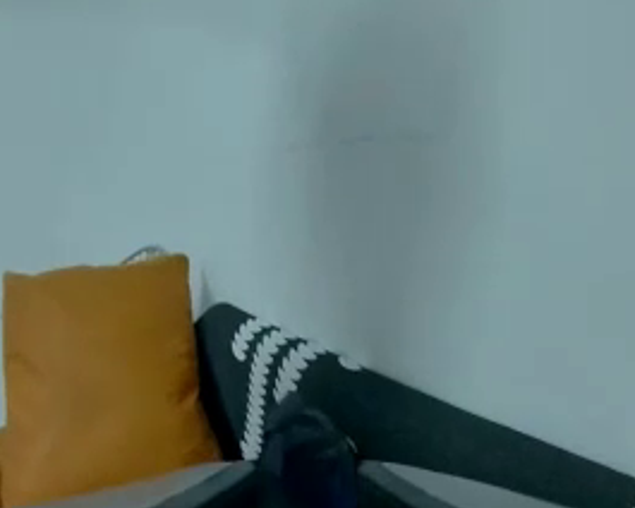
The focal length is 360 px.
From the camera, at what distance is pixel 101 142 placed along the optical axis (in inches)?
48.23

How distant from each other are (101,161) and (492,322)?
1414 millimetres

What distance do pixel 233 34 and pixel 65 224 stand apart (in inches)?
51.50

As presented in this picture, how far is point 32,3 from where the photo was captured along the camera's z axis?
115.2cm

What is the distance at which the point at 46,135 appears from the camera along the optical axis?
132.4cm

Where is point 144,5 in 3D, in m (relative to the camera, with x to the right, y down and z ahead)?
(-0.434, -0.643, 0.795)

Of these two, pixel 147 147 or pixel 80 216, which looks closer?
pixel 147 147

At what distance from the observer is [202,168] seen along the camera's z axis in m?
0.770

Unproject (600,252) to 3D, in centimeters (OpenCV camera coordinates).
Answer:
(25.6, -0.7, 28.1)

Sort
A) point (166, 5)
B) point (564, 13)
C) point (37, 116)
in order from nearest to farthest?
point (564, 13) < point (166, 5) < point (37, 116)

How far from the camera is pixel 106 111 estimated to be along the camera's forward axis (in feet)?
3.664

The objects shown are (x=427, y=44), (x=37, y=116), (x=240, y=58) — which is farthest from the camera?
(x=37, y=116)

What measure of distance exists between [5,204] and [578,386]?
1.878 metres

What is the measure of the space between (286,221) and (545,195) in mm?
395

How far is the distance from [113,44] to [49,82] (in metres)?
0.604

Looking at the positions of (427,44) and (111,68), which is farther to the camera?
(111,68)

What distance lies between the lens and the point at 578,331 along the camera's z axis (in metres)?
0.301

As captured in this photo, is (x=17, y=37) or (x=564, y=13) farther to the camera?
(x=17, y=37)

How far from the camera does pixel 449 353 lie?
1.352 ft

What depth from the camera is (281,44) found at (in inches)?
20.57

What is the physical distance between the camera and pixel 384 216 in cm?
45.7

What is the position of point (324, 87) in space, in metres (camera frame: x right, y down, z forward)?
(0.010, -0.231, 0.486)

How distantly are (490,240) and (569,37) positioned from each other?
0.210 meters
